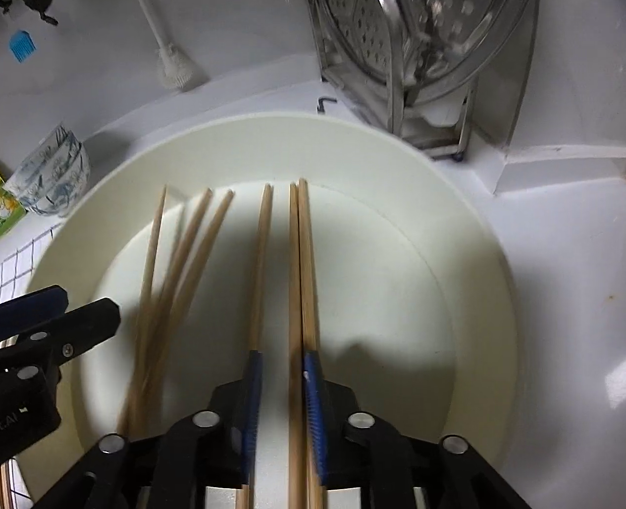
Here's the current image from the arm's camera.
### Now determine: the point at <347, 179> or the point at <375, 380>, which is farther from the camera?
The point at <347, 179>

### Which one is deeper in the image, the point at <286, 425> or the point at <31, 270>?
The point at <31, 270>

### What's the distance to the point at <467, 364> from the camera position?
5.2 in

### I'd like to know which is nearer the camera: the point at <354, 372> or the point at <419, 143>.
The point at <354, 372>

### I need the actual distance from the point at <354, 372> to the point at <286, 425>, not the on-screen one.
1.8 in

